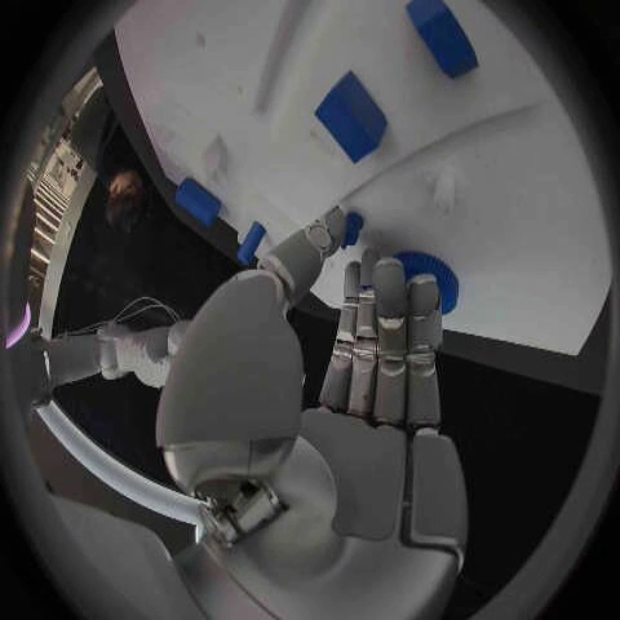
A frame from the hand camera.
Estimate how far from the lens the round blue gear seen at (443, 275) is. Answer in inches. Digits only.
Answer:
4.1
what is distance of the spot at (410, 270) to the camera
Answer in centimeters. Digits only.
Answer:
11.6
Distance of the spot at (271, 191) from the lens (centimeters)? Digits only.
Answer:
13.4
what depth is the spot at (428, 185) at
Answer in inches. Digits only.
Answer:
2.7
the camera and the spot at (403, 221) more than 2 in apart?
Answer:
yes
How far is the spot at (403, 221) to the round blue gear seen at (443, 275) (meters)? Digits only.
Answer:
0.043
